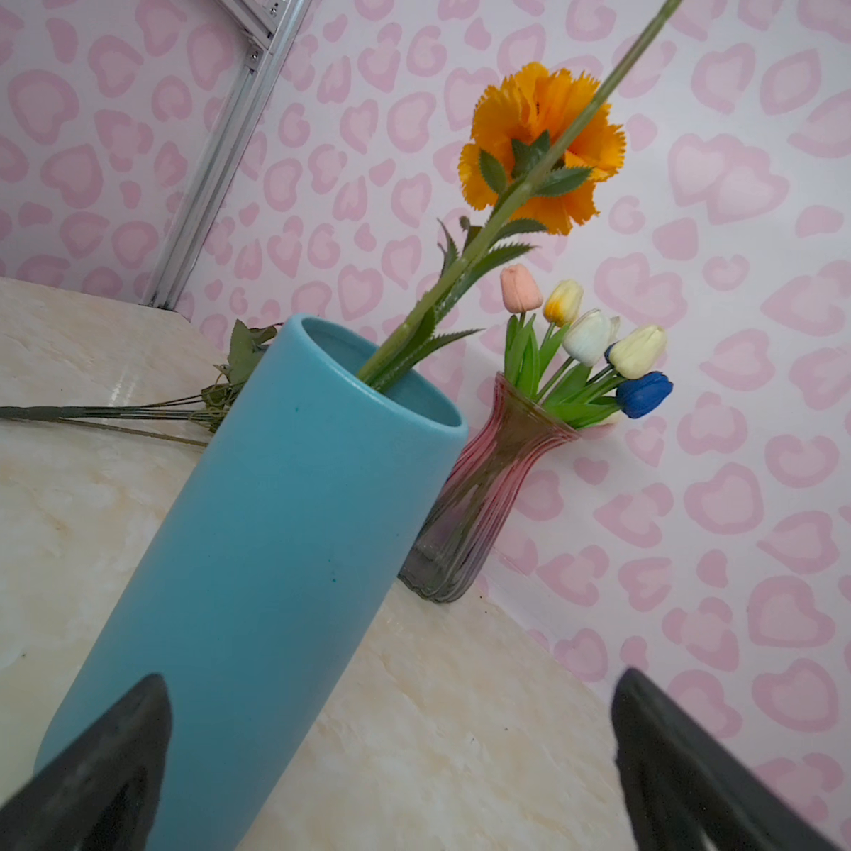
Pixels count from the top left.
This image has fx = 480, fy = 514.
In the camera image, if the gripper moves a little to the right, is it moving toward or away from the orange bloom?
toward
If you spun the picture half a turn, which of the orange bloom or the vase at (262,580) would sit higher in the frame?
the vase
In pixel coordinates, is x of the orange bloom minus x of the vase positive or negative?
positive
Is it true that the orange bloom is closer to the camera than the vase?
no
Moving the vase away from the photo's centre by pulling: which side is the puller on, left or right?
left
